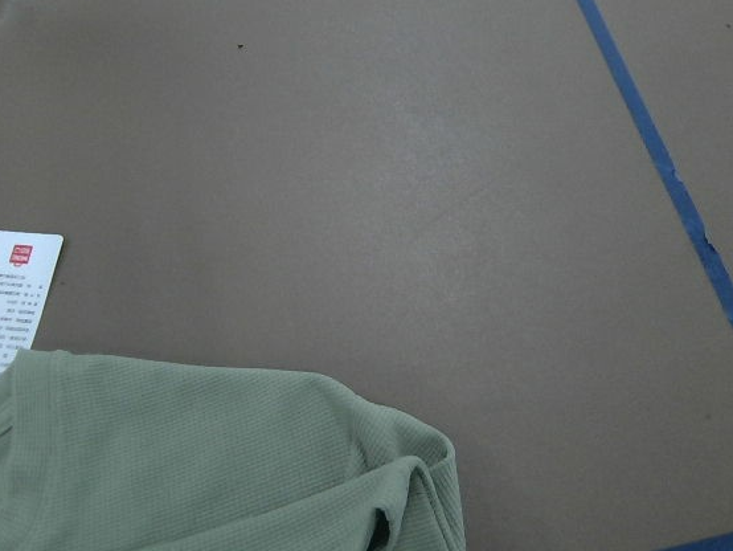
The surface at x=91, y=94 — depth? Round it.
36 centimetres
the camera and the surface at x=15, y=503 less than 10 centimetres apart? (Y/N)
N
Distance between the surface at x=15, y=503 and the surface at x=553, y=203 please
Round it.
30 centimetres
